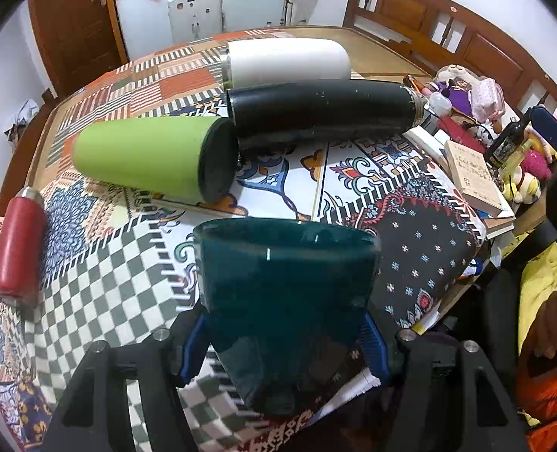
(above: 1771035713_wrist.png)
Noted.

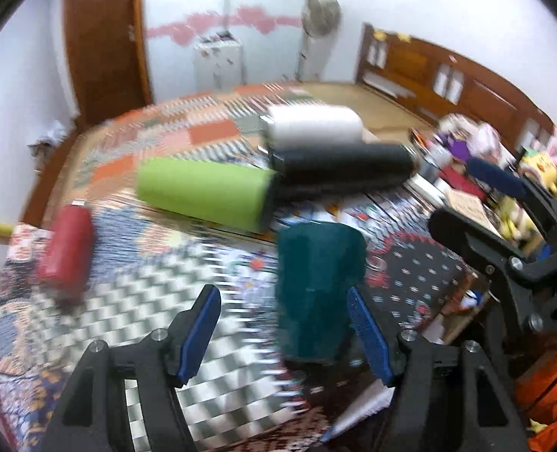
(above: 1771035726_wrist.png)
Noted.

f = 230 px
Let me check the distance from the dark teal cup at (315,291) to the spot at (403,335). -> ~6.6 centimeters
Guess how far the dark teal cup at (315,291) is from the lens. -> ~13.2 centimeters
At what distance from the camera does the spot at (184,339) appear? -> ~7.4 centimeters
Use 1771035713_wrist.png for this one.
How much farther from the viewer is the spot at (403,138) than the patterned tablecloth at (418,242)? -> ~6.7 centimeters
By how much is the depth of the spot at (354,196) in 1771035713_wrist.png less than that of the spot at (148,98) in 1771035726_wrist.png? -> 139.4 centimeters
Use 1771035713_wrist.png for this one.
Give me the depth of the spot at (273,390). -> ~7.7 centimeters
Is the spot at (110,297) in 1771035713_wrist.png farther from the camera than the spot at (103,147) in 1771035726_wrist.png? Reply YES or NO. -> NO
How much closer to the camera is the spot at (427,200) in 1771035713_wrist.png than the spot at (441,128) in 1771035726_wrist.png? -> 67.7 centimeters
